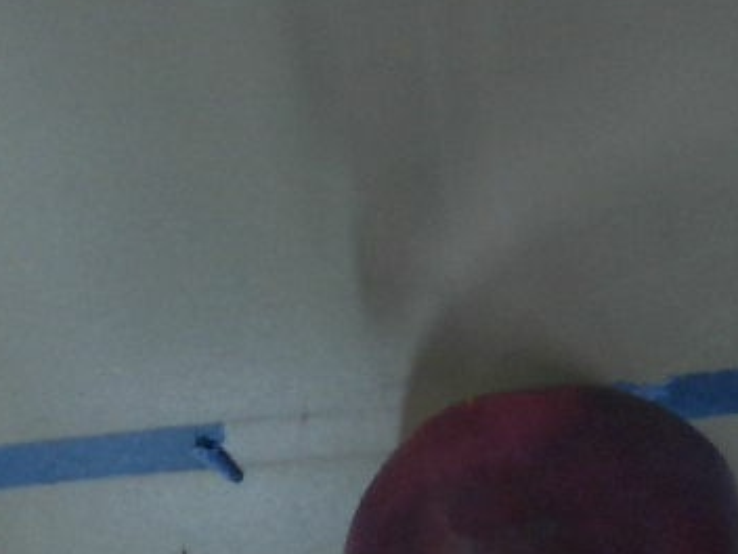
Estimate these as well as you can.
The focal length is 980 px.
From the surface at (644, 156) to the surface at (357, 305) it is 6 cm.
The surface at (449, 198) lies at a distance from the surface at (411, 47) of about 3 cm.
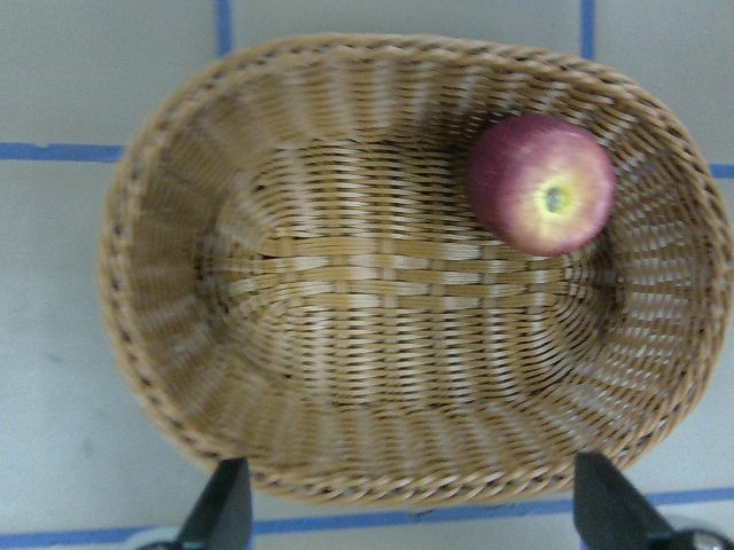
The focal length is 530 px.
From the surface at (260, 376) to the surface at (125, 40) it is 22 cm.
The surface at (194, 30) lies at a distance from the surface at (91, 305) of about 18 cm.
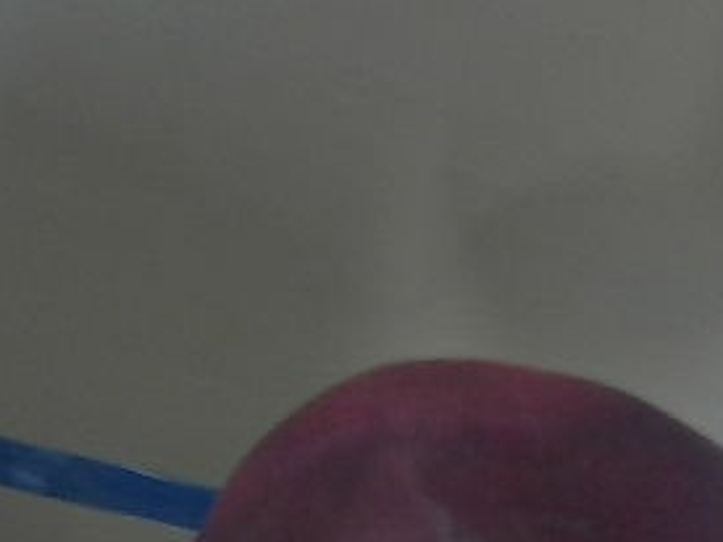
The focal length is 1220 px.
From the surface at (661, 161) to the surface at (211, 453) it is 11 cm.
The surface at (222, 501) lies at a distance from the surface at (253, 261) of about 8 cm.
